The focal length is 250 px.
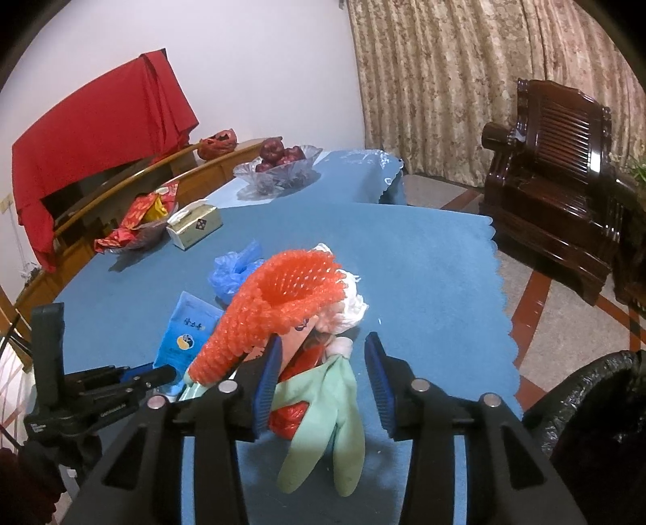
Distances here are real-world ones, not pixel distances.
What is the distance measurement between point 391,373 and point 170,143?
1.389 meters

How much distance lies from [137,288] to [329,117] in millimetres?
2152

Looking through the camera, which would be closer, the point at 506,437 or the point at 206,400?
the point at 506,437

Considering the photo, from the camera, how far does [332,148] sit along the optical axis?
2106 millimetres

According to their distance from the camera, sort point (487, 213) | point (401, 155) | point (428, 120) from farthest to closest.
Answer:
1. point (401, 155)
2. point (428, 120)
3. point (487, 213)

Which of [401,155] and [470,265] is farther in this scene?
[401,155]

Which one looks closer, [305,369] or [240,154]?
[305,369]

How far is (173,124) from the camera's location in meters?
0.938

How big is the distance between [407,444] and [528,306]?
98.4 cm

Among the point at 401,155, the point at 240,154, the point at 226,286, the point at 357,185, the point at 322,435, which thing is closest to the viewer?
the point at 322,435

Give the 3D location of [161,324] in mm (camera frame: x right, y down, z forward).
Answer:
(-252, 77, 322)

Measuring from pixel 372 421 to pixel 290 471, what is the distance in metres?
0.084

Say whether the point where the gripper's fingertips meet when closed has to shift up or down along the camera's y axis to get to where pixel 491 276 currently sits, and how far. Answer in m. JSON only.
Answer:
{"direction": "up", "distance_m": 0.035}

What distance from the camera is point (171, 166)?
1.051m

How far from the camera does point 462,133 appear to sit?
1.534 metres

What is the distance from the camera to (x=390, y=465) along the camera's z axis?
0.147 metres

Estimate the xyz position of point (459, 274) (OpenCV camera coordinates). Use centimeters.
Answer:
(18.4, -0.2, 29.8)

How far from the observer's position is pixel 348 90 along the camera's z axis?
191.2 cm

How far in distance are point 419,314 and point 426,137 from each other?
2.146 m

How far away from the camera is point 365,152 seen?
2.930 ft

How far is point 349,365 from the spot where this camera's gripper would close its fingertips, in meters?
0.093

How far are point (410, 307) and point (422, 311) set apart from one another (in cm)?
1.6

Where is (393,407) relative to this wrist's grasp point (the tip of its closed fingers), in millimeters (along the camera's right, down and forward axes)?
(22, 6, -59)

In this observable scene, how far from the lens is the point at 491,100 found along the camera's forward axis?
1.174 meters

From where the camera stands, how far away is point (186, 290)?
38.1 centimetres

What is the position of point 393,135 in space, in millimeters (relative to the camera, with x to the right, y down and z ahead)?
(677, -1334, 2039)

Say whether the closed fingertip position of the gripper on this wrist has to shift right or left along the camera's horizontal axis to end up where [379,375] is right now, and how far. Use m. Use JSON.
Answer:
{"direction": "right", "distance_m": 0.020}
